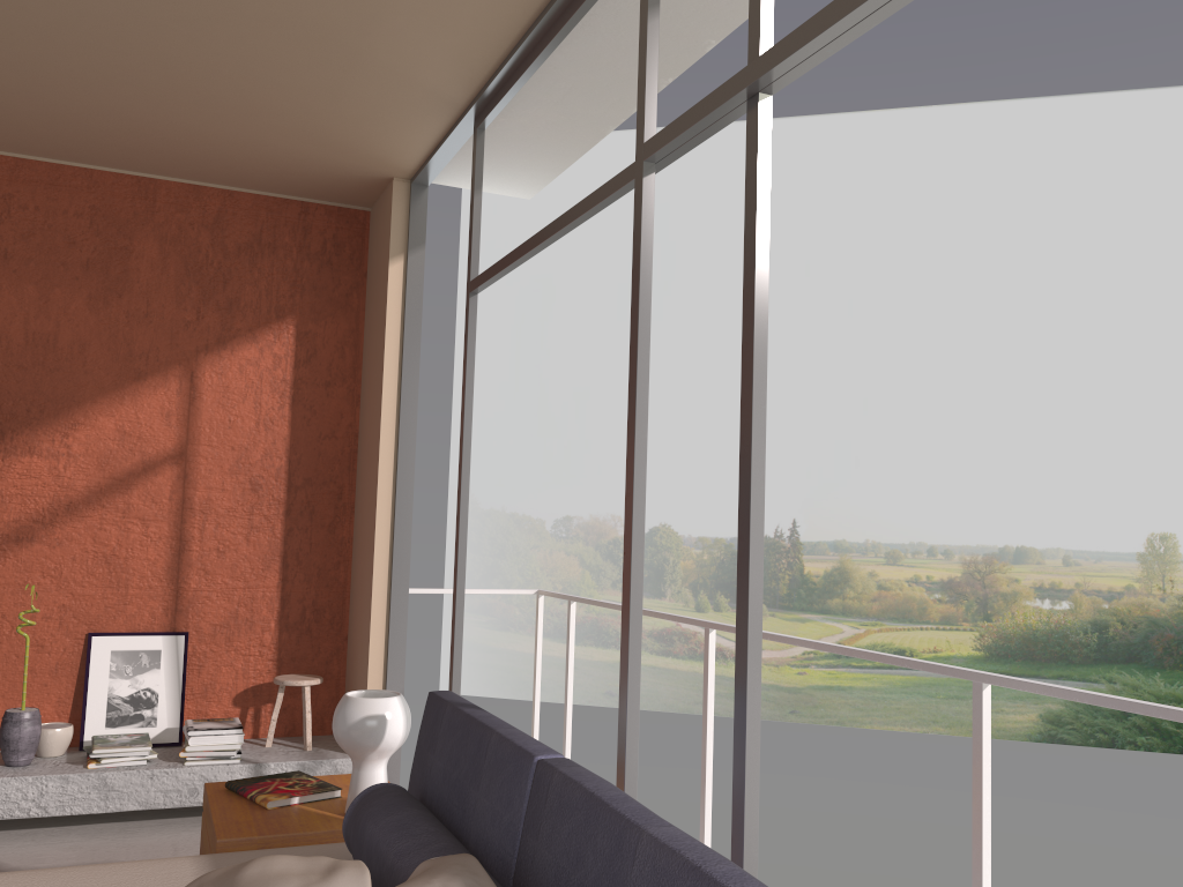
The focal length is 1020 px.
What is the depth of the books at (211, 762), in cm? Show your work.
Opposite edges: (184, 762), (240, 760)
Actual span: about 27.0 cm
Apparent span = sqrt((240 - 184)^2 + (762 - 760)^2) = 56 px
Depth = focal length * actual span / apparent span = 1020 * 27.0 / 56 = 491.8 cm
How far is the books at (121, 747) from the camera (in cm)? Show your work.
Opposite edges: (91, 746), (152, 744)
Actual span: about 28.2 cm
Apparent span = sqrt((152 - 91)^2 + (746 - 744)^2) = 61 px
Depth = focal length * actual span / apparent span = 1020 * 28.2 / 61 = 471.5 cm
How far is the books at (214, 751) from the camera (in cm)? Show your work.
Opposite edges: (178, 753), (240, 750)
Actual span: about 29.5 cm
Apparent span = sqrt((240 - 178)^2 + (753 - 750)^2) = 62 px
Depth = focal length * actual span / apparent span = 1020 * 29.5 / 62 = 485.3 cm
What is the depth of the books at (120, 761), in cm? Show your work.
Opposite edges: (88, 760), (154, 756)
Actual span: about 30.7 cm
Apparent span = sqrt((154 - 88)^2 + (760 - 756)^2) = 66 px
Depth = focal length * actual span / apparent span = 1020 * 30.7 / 66 = 474.5 cm
